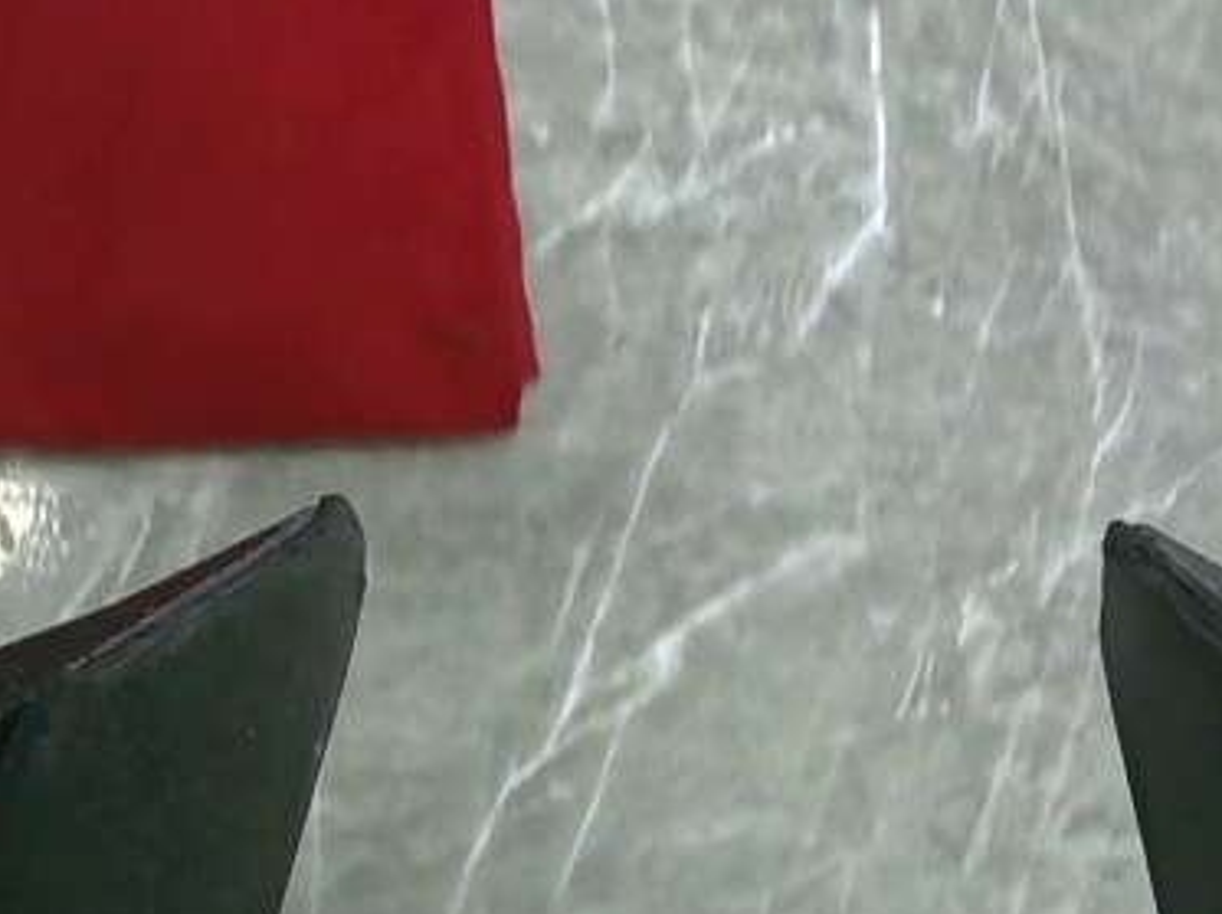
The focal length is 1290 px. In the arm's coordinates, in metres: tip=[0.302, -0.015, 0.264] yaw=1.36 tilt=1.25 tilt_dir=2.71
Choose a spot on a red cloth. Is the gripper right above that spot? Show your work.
Red cloth: at (122, 106)
Where the gripper would land: (240, 679)
Offset right in the image ≈ -0.056 m
Offset up in the image ≈ 0.143 m
Image right, in the arm's axes = (cos(yaw), sin(yaw)) = (cos(1.36), sin(1.36)) = (0.209, 0.978)
Image up, in the arm's axes = (-sin(yaw), cos(yaw)) = (-0.978, 0.209)
Move = offset right · image right + offset up · image up = -0.056 · (0.209, 0.978) + 0.143 · (-0.978, 0.209) = (-0.152, -0.025) m
Target = tip + move = (0.302, -0.015) + (-0.152, -0.025) = (0.150, -0.040) m
Distance to move = √((-0.152)² + (-0.025)²) = 0.154 m
Lined up (within 0.02 m)? 0.154 ≥ 0.02, so no
